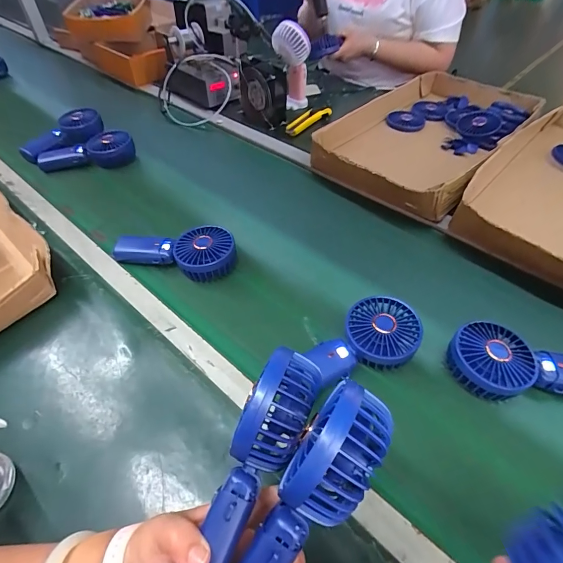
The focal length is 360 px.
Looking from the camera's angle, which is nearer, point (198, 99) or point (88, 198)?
point (88, 198)

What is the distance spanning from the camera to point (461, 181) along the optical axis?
0.613 m

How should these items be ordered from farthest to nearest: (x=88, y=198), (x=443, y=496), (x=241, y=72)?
(x=241, y=72) > (x=88, y=198) > (x=443, y=496)

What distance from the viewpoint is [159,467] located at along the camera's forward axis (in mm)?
359

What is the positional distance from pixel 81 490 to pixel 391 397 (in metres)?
0.339

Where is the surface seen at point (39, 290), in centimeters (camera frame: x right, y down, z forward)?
(-31.4, 1.1, 47.4)

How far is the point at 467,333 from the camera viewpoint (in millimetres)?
421

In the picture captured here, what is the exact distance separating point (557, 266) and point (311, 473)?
0.470 m

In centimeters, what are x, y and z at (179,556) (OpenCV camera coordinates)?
(-6.4, 17.1, 22.7)

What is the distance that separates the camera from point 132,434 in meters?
0.380

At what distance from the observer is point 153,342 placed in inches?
17.78

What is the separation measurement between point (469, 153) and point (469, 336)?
498 millimetres

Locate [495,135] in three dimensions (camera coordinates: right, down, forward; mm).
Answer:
(445, -304, 759)

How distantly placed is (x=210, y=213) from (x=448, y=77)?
700 millimetres

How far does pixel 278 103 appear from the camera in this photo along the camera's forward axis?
2.758 feet

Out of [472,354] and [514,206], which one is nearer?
[472,354]

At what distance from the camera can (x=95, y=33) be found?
0.935 meters

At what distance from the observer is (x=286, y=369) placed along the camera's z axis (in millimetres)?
259

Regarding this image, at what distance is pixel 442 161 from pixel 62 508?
831mm

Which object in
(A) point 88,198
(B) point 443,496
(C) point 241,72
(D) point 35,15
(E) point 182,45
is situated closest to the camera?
(B) point 443,496

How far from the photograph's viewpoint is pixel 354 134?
79.7 cm

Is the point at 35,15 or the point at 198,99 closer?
the point at 198,99

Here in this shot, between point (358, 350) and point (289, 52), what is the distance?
73.9cm
